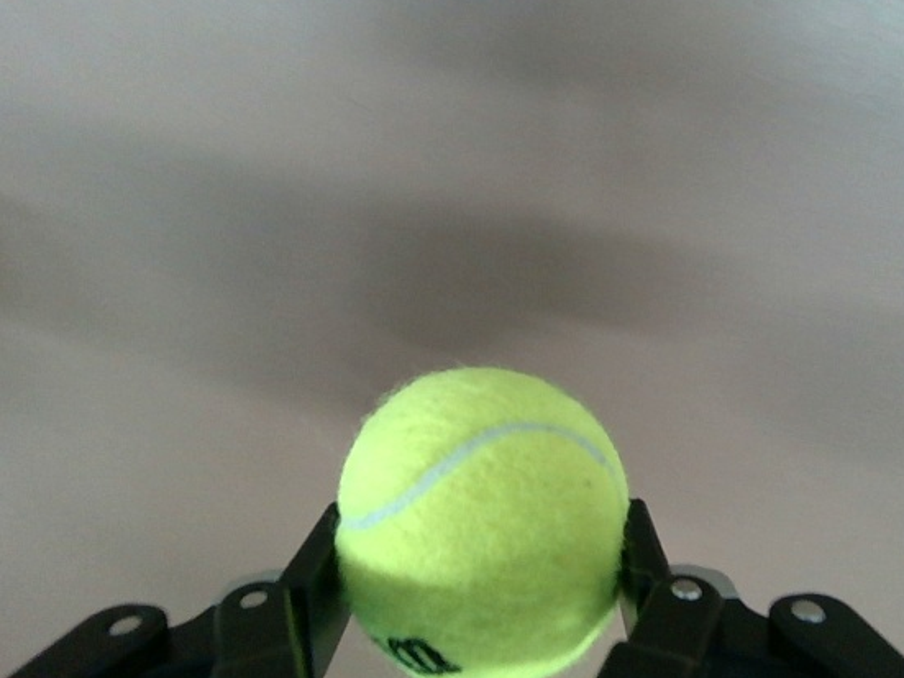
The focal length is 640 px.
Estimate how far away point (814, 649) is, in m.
0.094
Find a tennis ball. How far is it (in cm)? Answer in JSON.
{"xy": [483, 485], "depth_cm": 10.8}
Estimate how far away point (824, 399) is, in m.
0.251
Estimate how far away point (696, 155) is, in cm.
22.8
